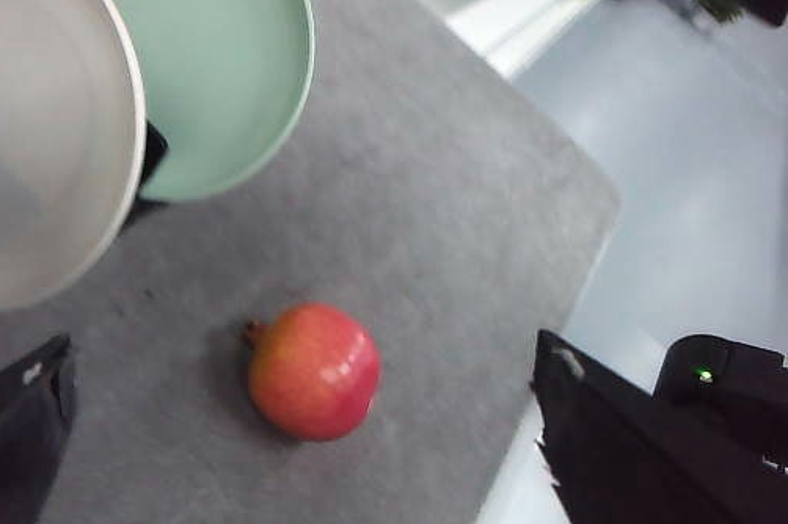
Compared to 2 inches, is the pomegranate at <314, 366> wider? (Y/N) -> Y
